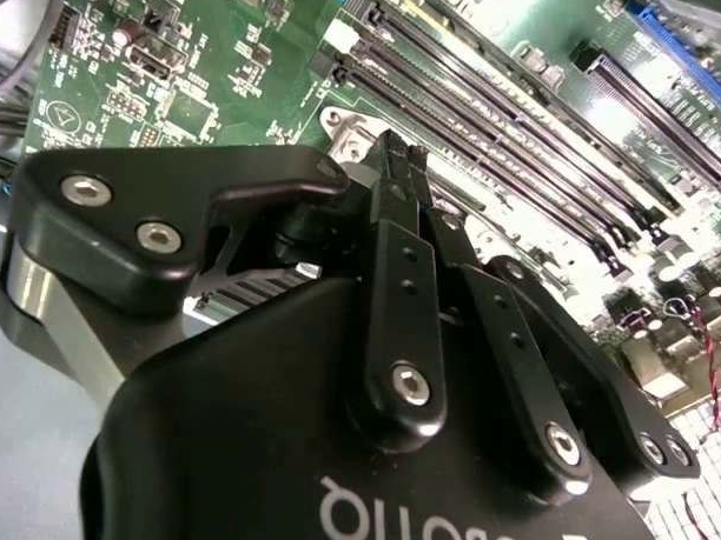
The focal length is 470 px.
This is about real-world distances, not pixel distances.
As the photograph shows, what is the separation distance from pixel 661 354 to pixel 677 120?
0.12m

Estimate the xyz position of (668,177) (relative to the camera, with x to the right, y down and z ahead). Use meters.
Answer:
(0.123, -0.037, 0.184)

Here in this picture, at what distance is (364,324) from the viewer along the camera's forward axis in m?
0.08

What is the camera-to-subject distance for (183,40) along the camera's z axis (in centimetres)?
15.6

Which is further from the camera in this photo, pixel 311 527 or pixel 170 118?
pixel 170 118

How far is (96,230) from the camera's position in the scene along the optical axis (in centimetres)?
7.0

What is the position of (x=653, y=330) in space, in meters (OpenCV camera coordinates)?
(0.148, 0.030, 0.235)

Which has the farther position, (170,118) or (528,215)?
(528,215)

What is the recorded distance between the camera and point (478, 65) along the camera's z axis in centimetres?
15.8

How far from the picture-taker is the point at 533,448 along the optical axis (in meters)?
0.07

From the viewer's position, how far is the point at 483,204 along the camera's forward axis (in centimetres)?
19.2

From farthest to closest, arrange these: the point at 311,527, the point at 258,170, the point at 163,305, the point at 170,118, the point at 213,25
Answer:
the point at 170,118 > the point at 213,25 > the point at 258,170 > the point at 163,305 > the point at 311,527

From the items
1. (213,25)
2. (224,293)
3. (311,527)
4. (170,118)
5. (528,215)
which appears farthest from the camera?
(224,293)

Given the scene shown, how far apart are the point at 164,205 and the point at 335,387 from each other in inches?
1.69

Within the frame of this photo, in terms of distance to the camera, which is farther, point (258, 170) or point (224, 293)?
point (224, 293)

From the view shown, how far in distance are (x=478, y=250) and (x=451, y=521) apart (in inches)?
5.94

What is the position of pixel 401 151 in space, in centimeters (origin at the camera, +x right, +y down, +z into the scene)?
(1.3, -3.9, 15.3)

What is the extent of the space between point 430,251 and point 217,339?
0.05 metres

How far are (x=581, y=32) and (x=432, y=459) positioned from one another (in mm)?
149

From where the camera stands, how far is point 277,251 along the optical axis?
114 millimetres

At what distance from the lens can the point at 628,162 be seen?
18.0cm

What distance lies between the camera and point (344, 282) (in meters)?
0.09
